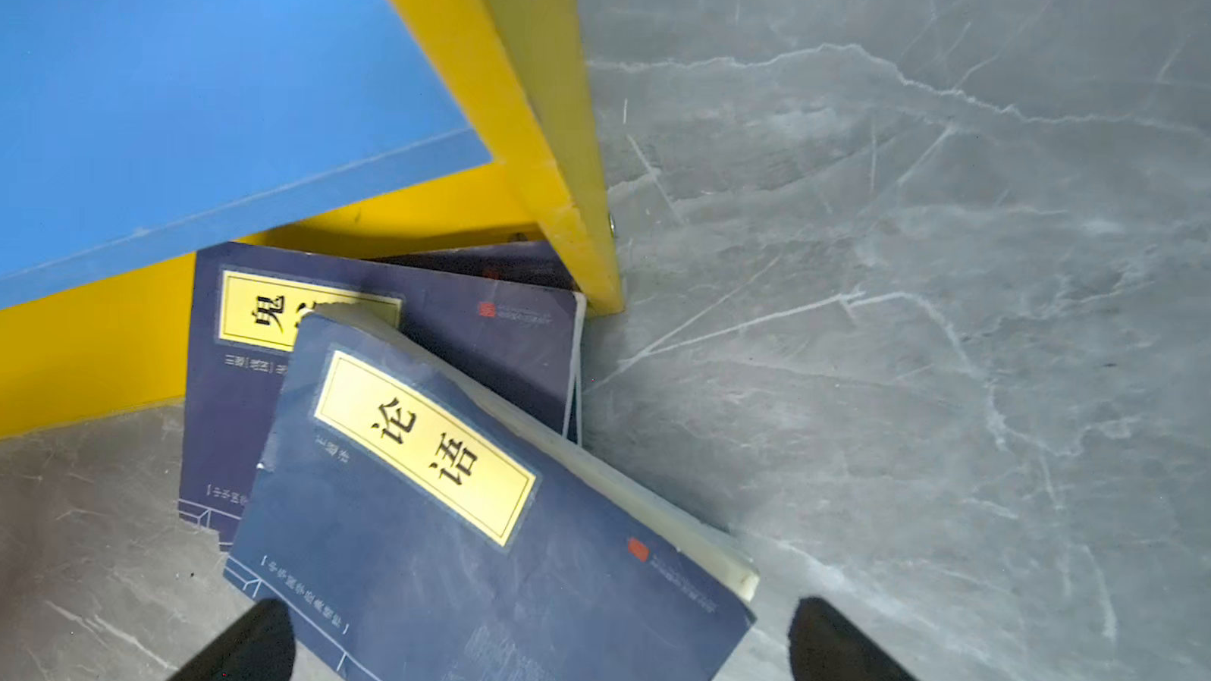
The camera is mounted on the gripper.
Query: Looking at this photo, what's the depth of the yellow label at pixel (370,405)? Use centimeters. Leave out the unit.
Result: 20.4
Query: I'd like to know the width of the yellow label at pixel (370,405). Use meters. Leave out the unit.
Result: 0.030
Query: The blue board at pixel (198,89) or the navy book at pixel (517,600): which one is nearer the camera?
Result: blue board
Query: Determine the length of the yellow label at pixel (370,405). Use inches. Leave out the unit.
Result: 3.6
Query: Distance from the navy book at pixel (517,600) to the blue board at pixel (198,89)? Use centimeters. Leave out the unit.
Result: 17.6
